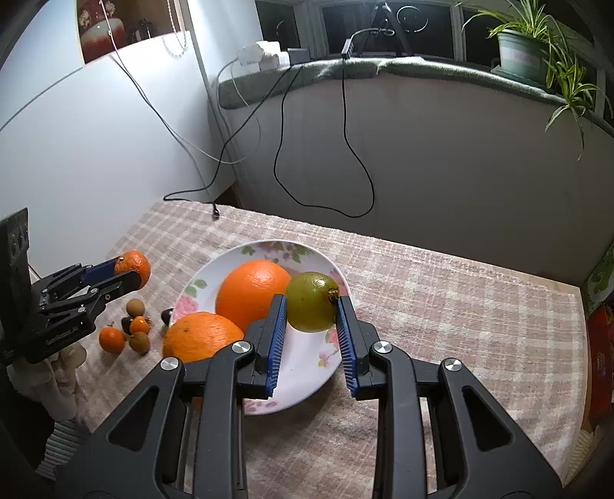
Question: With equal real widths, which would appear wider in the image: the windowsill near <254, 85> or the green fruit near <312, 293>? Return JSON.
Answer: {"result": "the green fruit"}

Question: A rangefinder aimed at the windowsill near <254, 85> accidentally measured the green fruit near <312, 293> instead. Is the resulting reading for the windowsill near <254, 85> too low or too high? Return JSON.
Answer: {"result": "too low"}

